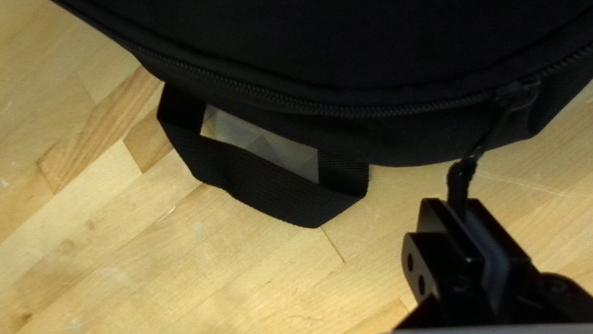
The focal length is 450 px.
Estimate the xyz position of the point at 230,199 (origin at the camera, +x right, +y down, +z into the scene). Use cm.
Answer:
(-3.8, 1.9, 25.5)

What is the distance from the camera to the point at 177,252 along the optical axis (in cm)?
25.9

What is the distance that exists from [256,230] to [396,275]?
7.8 centimetres

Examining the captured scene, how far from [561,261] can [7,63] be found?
0.352m

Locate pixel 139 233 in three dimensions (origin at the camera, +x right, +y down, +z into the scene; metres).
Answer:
(-0.095, 0.040, 0.266)

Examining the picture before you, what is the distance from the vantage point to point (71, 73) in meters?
0.290

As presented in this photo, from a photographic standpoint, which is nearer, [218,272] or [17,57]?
[218,272]

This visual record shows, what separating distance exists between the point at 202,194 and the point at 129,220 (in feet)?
0.167

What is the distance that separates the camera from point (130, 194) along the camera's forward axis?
10.63 inches

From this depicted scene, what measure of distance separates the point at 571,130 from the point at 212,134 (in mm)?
181

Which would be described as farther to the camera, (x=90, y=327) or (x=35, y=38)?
(x=35, y=38)

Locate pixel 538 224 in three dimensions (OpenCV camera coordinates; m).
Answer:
(0.113, 0.028, 0.218)

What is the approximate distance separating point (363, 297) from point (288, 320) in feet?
0.138

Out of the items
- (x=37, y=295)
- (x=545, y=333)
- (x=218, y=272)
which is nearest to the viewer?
(x=545, y=333)

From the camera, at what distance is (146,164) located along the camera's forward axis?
0.885ft

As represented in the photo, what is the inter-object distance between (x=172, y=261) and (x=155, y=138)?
0.075 metres

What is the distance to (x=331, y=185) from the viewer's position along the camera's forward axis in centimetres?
23.6

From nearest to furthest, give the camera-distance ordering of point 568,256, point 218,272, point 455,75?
point 455,75
point 568,256
point 218,272

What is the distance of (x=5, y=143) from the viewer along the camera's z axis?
29.7cm

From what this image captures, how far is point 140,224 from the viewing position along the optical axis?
10.48 inches

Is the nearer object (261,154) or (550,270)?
(550,270)

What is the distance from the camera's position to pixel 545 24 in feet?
0.484

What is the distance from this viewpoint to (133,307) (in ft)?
0.858
